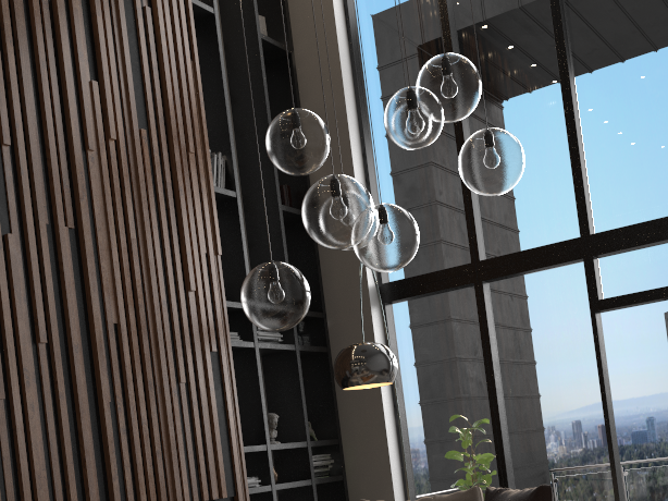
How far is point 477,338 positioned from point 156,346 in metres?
2.65

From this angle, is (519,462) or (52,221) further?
(519,462)

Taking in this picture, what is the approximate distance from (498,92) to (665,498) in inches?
228

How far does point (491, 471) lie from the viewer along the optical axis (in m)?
7.08

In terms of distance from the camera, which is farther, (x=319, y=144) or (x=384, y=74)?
(x=384, y=74)

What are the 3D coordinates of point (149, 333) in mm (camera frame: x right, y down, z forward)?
(-1111, 501, 5779)

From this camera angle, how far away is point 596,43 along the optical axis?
710cm

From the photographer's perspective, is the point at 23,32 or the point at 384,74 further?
the point at 384,74

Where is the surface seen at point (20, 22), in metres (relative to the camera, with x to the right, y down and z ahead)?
(-1.69, -1.20, 5.52)

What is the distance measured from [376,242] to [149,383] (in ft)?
9.06

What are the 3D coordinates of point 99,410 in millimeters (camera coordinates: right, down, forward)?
(-1312, 884, 5291)

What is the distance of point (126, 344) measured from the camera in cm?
556

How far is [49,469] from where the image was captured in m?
4.90

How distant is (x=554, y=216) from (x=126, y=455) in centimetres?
358

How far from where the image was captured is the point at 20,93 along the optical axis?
542 centimetres

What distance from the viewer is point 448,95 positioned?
3.25 m

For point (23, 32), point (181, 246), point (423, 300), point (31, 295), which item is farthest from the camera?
point (423, 300)

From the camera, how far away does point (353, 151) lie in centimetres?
783

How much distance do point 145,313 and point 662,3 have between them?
4084mm

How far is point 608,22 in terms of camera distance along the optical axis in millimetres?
7071

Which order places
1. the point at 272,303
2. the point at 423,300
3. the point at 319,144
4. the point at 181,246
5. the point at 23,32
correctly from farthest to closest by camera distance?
the point at 423,300, the point at 181,246, the point at 23,32, the point at 319,144, the point at 272,303

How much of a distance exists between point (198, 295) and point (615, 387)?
773 inches

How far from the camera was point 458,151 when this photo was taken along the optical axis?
747 centimetres
